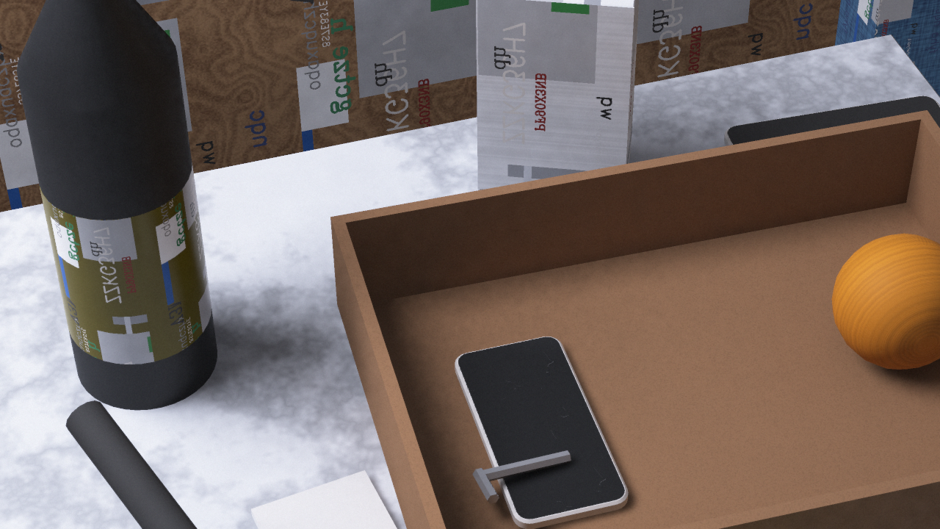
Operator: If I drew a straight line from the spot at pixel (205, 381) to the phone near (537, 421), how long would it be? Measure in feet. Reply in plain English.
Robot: Straight-line distance, the spot at pixel (205, 381) to the phone near (537, 421): 0.7 feet.
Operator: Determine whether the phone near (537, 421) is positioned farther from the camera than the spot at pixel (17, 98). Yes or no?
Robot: No
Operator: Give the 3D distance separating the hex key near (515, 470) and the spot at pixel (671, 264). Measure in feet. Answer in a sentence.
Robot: The estimated distance from the spot at pixel (671, 264) to the hex key near (515, 470) is 0.7 feet.
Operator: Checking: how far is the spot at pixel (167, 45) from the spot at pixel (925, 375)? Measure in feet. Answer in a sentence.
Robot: Going straight from the spot at pixel (167, 45) to the spot at pixel (925, 375) covers 1.7 feet.
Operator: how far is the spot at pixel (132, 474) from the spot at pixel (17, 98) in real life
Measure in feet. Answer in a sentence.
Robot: The Euclidean distance from the spot at pixel (17, 98) to the spot at pixel (132, 474) measures 1.7 feet.
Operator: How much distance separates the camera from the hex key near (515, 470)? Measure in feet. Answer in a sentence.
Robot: The z-distance from the camera to the hex key near (515, 470) is 3.9 feet.
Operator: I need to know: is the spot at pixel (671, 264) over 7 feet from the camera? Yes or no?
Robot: No
